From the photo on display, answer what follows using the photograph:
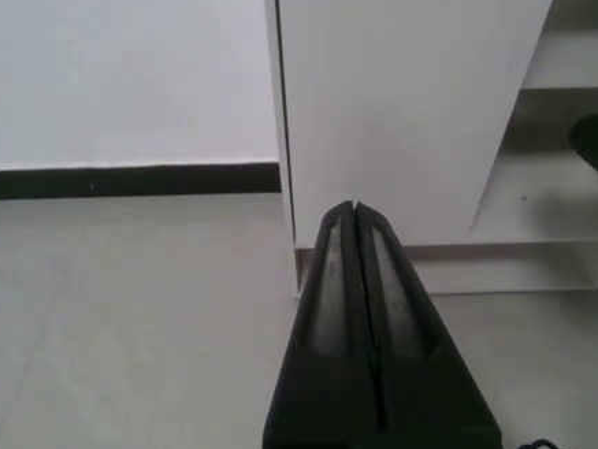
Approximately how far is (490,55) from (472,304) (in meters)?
0.369

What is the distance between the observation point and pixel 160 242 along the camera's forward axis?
2.291 feet

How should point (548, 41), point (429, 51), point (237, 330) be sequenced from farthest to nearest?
point (237, 330) > point (548, 41) > point (429, 51)

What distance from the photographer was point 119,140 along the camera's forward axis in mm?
691

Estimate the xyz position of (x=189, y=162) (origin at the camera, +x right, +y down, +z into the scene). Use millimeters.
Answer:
(-171, -98, 717)

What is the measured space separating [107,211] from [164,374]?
305 millimetres

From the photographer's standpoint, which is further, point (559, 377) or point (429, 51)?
point (559, 377)

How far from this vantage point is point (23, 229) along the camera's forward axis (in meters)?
0.725

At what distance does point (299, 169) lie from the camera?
0.450 meters

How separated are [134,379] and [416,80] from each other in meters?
0.481

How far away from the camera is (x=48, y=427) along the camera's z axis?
537mm

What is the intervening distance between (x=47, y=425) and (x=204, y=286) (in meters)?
0.249

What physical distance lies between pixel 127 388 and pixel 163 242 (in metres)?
0.223

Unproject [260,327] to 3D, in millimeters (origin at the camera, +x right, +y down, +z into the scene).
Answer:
(-51, 140, 606)

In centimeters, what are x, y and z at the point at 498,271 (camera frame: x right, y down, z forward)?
(28.9, 6.8, 63.4)

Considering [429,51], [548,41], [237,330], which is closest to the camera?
[429,51]

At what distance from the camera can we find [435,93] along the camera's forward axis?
393 millimetres

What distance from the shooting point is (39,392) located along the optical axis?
0.564m

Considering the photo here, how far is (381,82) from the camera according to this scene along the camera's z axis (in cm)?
38.4

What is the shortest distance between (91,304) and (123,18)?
382 millimetres

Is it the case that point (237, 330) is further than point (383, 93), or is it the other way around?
point (237, 330)

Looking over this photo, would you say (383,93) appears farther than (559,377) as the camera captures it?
No

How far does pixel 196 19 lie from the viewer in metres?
0.571
